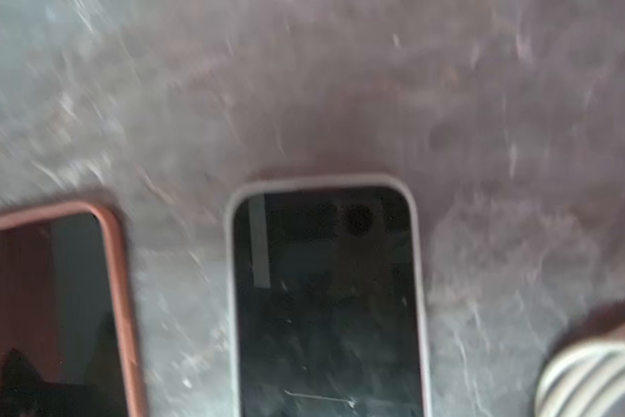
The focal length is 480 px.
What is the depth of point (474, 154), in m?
0.190
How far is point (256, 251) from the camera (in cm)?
19.6
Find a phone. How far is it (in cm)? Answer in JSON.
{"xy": [324, 282], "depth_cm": 19.0}
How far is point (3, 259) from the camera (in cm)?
21.5
